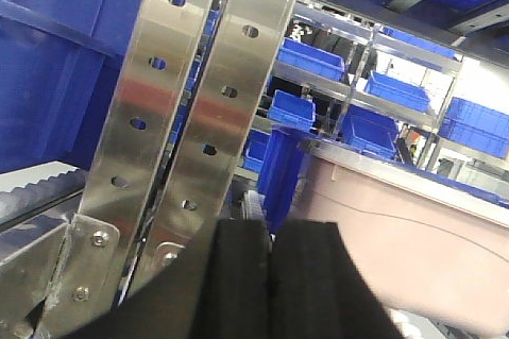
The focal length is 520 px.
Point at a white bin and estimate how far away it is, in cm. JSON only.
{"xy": [441, 253], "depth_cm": 56.4}
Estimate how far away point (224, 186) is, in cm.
43.6
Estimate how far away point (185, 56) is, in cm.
39.5
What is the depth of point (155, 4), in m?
0.387
